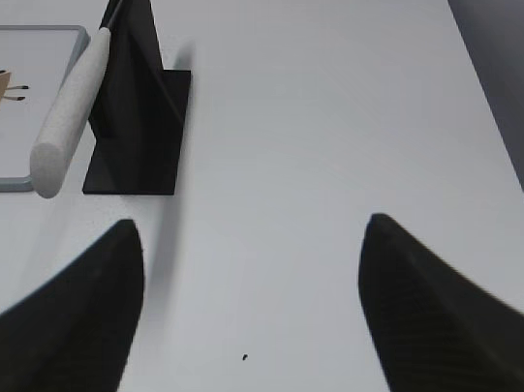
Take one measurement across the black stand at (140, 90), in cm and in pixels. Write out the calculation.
Real span ≈ 16.8 cm
Edge pixels: (127, 193), (151, 11)
Span in the image = √((151 − 127)² + (193 − 11)²) = 184 px
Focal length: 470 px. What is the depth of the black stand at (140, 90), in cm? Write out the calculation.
Depth = focal length × real span / span in the image = 470 × 16.8 / 184 = 42.9 cm
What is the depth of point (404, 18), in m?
0.565
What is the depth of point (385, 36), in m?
0.544
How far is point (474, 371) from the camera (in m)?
0.065
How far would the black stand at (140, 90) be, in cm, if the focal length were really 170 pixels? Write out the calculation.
Depth = focal length × real span / span in the image = 170 × 16.8 / 184 = 15.5 cm
